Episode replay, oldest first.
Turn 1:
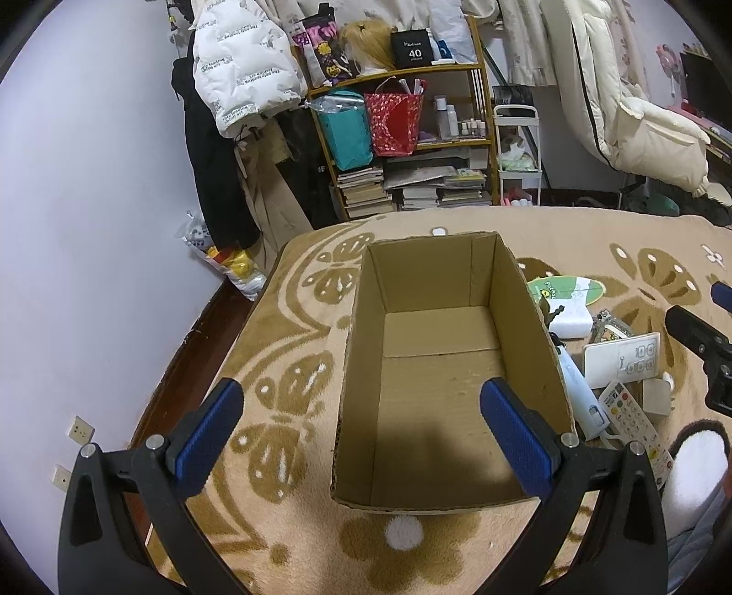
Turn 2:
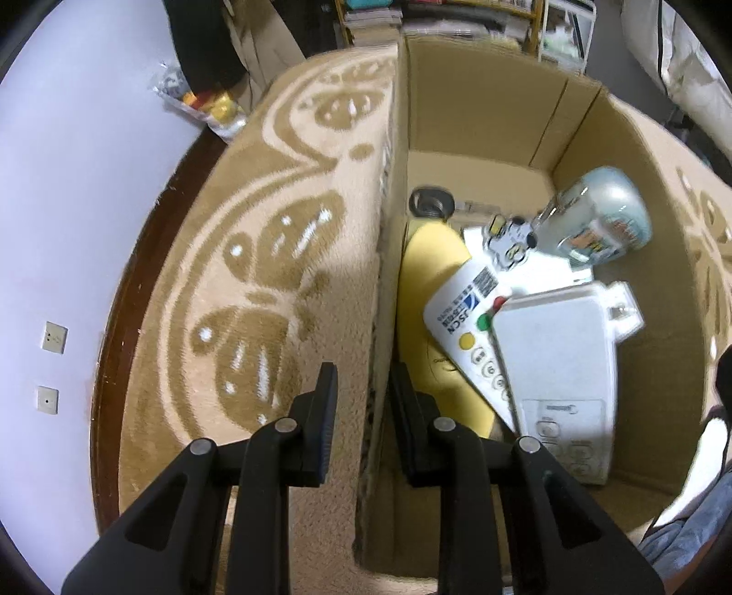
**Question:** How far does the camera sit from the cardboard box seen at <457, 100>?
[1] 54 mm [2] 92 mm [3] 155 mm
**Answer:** 3

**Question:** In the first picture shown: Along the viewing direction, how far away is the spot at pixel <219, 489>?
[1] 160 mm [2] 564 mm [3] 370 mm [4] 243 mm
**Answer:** 4

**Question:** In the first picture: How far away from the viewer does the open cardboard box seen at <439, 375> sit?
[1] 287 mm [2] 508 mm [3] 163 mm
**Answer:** 1

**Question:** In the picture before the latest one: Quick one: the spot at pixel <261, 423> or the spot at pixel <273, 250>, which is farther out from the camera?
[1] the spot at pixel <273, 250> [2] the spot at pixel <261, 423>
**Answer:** 1

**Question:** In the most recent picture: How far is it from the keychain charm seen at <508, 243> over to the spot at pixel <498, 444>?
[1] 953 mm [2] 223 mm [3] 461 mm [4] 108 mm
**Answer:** 4

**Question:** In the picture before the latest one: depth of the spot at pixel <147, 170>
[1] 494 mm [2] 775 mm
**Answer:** 2

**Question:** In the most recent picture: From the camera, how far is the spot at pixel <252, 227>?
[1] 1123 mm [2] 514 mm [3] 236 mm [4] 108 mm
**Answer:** 3

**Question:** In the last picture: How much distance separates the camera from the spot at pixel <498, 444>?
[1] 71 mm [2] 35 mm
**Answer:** 1

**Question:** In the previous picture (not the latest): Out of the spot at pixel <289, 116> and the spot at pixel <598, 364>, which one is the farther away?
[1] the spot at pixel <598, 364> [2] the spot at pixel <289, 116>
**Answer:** 2

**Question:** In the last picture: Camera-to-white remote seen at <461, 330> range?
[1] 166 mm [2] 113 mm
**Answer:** 2

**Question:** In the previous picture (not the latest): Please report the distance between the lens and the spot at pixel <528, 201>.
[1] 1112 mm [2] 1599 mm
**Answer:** 1

